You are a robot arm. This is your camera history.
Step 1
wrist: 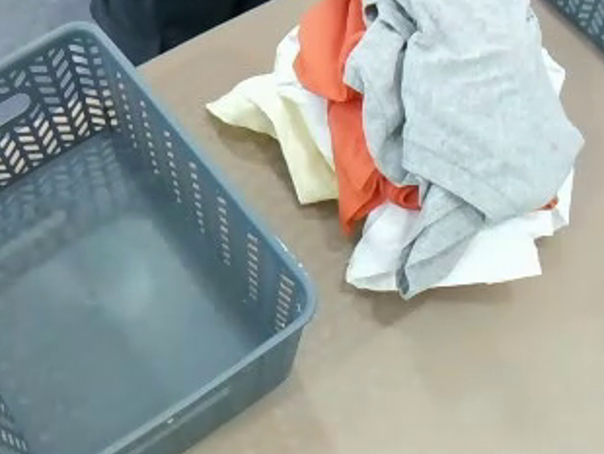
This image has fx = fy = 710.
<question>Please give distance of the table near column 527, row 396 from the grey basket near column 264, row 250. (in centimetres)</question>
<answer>23.7</answer>
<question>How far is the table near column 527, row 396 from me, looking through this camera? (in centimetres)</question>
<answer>50.9</answer>
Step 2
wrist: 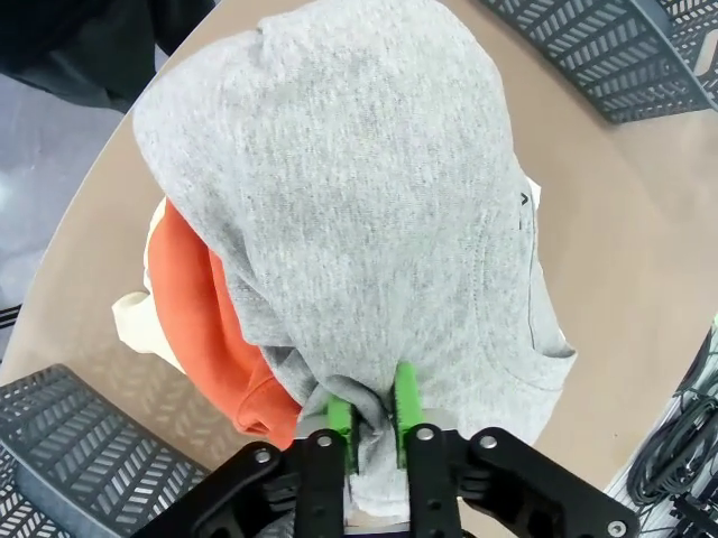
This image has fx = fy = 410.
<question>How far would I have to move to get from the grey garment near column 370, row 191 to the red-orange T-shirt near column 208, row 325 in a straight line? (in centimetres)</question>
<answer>10.9</answer>
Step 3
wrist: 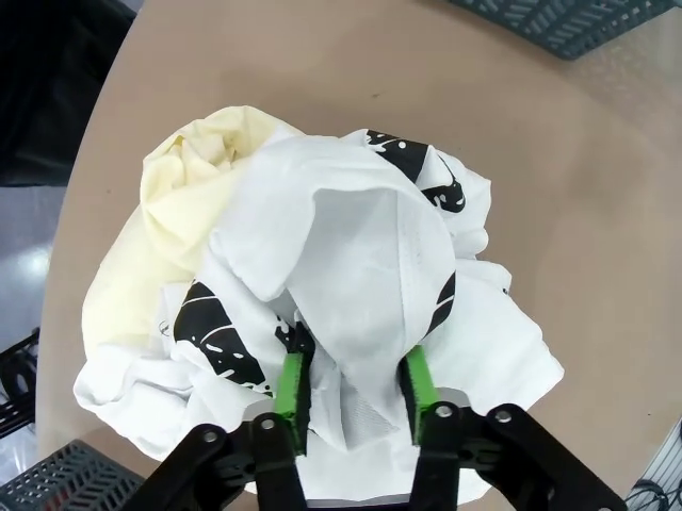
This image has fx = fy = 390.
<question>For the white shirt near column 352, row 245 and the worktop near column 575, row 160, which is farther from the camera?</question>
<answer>worktop</answer>
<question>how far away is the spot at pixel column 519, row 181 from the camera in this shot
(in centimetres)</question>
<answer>23.4</answer>
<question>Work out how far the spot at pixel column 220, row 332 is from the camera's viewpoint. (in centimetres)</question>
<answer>14.2</answer>
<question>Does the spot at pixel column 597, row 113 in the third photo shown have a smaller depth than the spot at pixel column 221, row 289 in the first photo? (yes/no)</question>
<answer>yes</answer>
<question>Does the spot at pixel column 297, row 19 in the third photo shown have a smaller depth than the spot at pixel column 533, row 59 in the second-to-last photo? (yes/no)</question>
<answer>yes</answer>
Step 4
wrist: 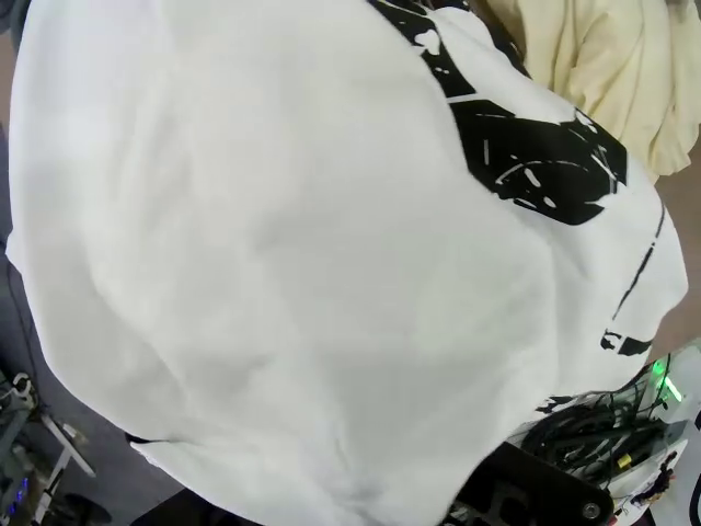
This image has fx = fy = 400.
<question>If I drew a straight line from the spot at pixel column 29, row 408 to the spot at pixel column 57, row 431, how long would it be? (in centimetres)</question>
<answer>21.8</answer>
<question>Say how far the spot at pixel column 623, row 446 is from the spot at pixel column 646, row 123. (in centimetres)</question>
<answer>90.6</answer>
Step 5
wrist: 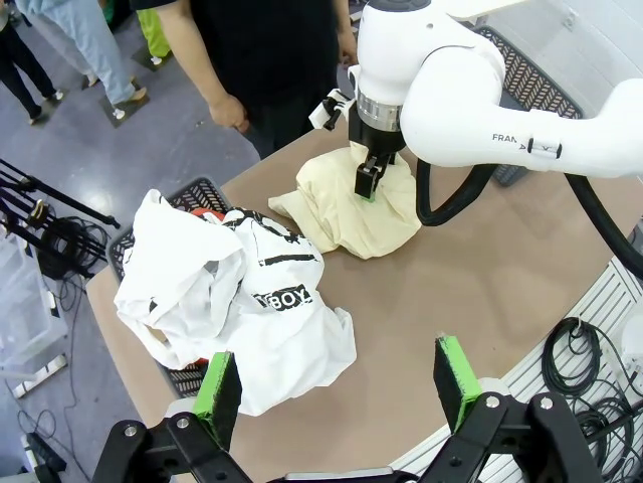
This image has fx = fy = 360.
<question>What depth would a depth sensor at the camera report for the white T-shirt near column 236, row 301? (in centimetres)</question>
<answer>46.5</answer>
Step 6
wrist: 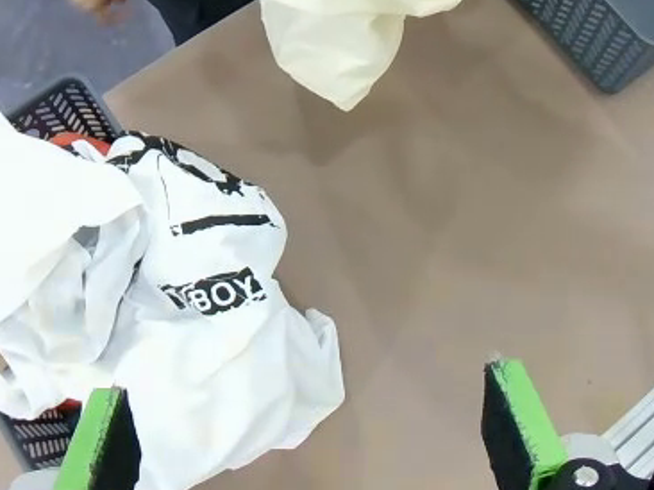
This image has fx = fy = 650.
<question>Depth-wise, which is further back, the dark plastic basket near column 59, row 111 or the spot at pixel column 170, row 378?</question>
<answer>dark plastic basket near column 59, row 111</answer>
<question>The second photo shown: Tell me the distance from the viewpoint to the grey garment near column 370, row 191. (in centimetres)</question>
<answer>11.8</answer>
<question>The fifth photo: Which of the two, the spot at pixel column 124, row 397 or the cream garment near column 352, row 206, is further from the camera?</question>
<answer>spot at pixel column 124, row 397</answer>
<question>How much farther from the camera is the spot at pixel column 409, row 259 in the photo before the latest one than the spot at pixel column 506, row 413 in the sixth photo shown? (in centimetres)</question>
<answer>49.5</answer>
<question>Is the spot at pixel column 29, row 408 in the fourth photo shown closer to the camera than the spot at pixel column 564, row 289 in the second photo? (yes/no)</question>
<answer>no</answer>
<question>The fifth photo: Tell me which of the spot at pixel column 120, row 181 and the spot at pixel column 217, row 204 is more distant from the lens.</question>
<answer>spot at pixel column 120, row 181</answer>
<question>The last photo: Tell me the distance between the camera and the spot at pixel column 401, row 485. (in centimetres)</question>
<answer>57.1</answer>
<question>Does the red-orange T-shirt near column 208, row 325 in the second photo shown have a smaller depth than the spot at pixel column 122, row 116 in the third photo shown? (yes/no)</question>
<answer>yes</answer>
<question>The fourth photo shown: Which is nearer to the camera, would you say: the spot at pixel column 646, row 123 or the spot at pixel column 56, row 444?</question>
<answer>spot at pixel column 646, row 123</answer>
